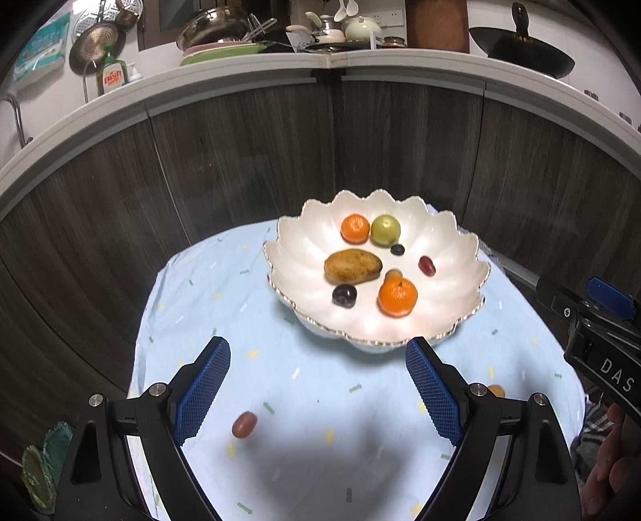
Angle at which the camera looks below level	41 degrees
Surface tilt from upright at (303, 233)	34 degrees
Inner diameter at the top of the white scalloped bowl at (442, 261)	27 cm
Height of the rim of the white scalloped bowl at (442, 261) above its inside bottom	6 cm
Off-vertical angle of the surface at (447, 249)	35 degrees
